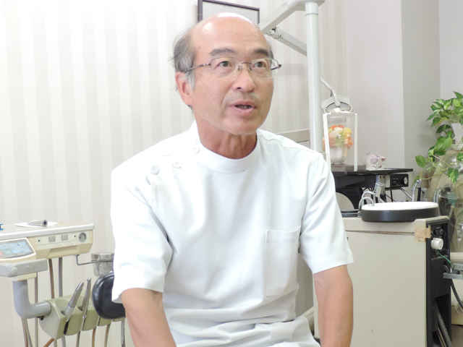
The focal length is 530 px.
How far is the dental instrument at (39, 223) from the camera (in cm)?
170.0
